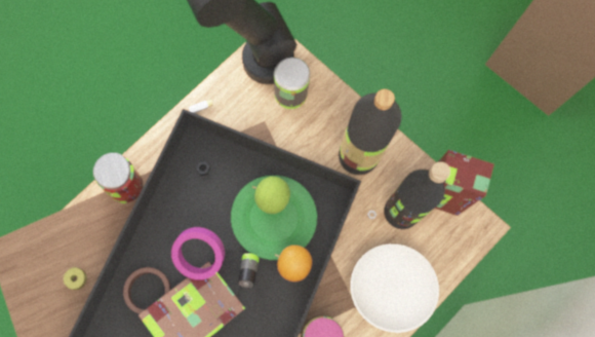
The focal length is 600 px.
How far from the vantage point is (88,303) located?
1121 millimetres

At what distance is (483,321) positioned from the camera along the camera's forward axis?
1.60 m

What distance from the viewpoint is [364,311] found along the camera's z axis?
1183mm

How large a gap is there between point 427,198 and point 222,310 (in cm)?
45.3

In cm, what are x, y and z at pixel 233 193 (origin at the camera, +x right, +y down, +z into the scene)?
(-13.7, 5.3, 126.7)

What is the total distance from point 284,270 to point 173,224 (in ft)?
0.86

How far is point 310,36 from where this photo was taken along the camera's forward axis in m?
2.21

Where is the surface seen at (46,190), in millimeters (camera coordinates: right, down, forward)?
(-868, 75, 2002)

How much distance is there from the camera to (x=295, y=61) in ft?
4.08

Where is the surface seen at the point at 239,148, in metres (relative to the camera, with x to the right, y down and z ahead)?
(-0.127, -0.044, 1.297)

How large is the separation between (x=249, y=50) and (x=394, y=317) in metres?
0.65

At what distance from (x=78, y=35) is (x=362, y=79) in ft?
3.48

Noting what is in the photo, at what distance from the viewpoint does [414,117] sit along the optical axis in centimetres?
213.5

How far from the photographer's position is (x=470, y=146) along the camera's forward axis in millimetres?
2112

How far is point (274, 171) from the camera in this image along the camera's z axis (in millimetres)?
1286

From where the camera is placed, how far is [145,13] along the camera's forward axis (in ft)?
7.26
